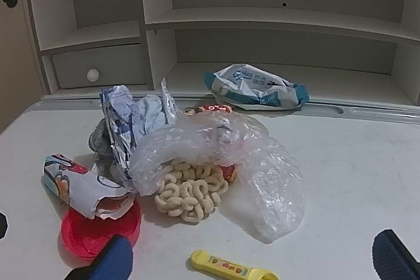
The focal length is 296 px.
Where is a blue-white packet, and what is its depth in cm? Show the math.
Location: (256, 88)
Edges: (204, 75), (305, 104)
Apparent size = sqrt((305 - 204)**2 + (104 - 75)**2) = 105 px
Physical size ~ 15.5 cm
Depth = focal length * physical size / apparent size = 296 * 15.5 / 105 = 43.7 cm
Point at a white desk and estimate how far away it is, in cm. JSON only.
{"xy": [395, 177], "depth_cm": 32.5}
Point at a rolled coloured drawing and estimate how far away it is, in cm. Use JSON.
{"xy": [79, 189], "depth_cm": 24.3}
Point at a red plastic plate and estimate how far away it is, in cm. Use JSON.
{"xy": [93, 232], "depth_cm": 25.2}
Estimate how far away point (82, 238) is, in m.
0.246
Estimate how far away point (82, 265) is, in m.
0.225
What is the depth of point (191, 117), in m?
0.270
